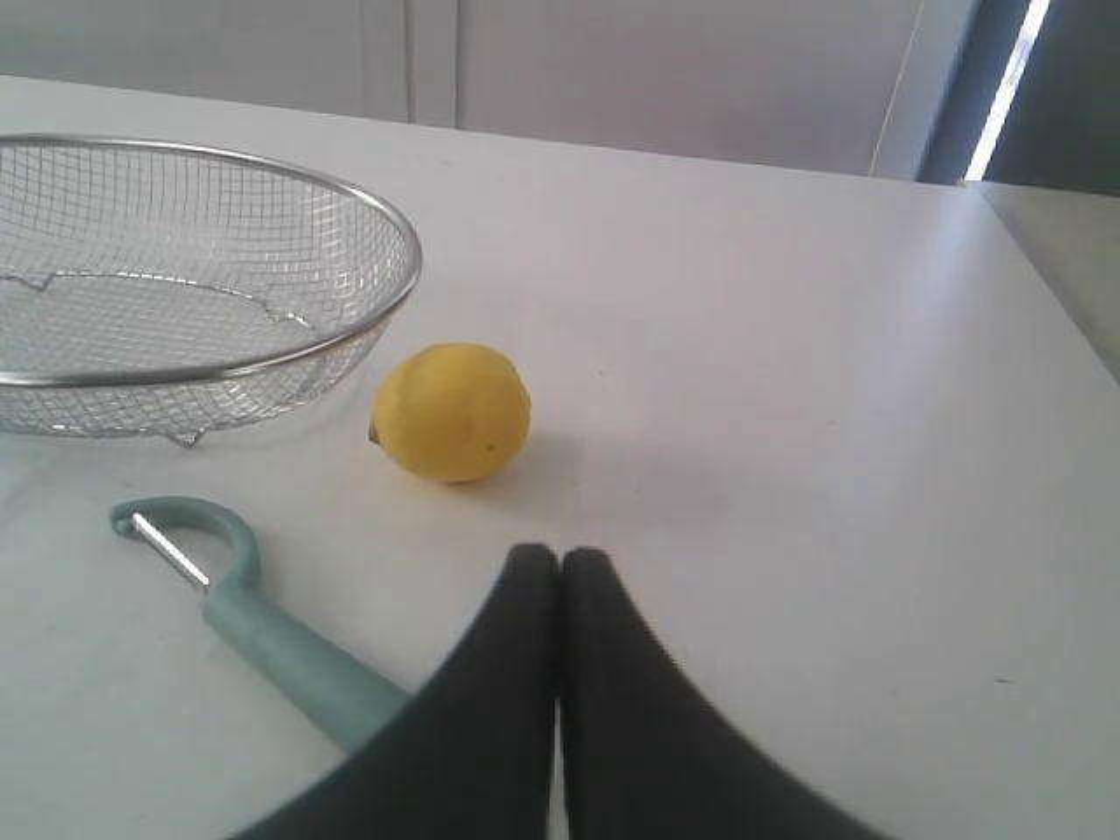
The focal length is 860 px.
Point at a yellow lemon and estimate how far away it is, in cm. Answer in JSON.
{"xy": [454, 410], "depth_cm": 34.0}
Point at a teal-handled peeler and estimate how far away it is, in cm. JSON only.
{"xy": [263, 630], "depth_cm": 28.9}
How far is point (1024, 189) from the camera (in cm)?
72.7
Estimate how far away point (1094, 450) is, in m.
0.424
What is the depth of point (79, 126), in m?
0.660
